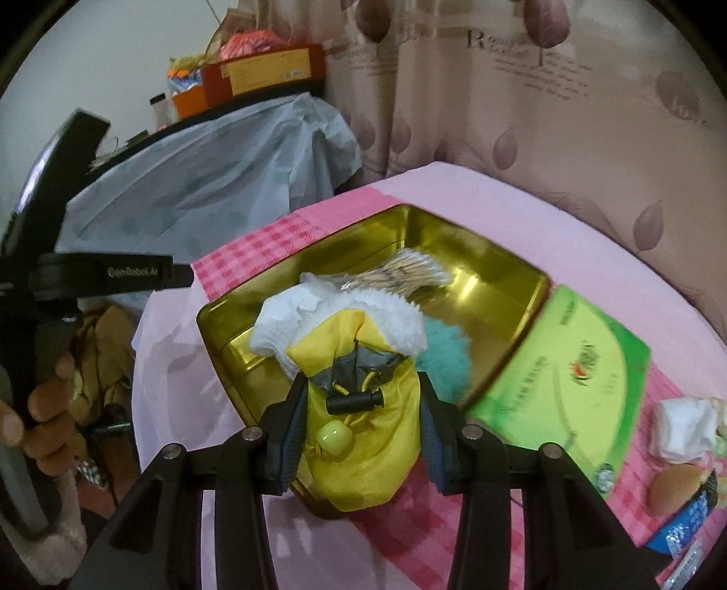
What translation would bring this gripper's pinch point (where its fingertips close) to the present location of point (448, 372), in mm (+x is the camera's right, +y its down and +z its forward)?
(52, 4, 36)

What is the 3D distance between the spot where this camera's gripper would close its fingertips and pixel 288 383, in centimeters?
9.2

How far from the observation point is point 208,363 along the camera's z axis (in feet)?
0.70

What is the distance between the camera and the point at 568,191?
1.107ft

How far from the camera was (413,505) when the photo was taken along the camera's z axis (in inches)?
5.28

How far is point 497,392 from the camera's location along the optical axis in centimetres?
12.0

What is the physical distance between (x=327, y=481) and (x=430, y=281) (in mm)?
187

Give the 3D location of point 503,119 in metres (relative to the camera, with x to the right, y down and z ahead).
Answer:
(0.247, -0.330, 0.363)

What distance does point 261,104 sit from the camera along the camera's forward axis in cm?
57.0

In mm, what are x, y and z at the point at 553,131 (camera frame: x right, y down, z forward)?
(303, -280, 301)

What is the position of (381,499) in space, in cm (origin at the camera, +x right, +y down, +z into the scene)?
(0.7, 7.4, 8.9)

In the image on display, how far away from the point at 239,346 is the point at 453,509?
0.659 ft

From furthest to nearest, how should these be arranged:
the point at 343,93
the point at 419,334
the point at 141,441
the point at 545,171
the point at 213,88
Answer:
the point at 343,93 → the point at 213,88 → the point at 545,171 → the point at 141,441 → the point at 419,334

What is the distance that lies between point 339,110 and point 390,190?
0.50m

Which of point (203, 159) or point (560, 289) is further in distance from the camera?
point (203, 159)

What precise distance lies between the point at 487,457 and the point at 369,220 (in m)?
0.24

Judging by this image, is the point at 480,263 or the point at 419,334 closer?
the point at 419,334

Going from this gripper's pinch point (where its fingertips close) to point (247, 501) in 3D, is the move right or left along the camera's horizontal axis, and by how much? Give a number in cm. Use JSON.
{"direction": "left", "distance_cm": 2.9}

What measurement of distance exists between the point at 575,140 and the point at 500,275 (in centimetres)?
30.6

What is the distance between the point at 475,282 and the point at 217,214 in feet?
2.27

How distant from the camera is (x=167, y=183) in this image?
1.740ft

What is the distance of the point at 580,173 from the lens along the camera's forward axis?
30.1 cm

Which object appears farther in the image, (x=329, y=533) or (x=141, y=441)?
(x=141, y=441)

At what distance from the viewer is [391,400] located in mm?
96

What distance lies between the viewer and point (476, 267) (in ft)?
0.84

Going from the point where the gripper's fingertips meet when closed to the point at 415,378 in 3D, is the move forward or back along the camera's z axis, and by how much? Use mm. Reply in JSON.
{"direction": "back", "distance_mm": 26}

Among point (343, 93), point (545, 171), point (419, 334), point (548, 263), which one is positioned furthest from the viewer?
point (343, 93)
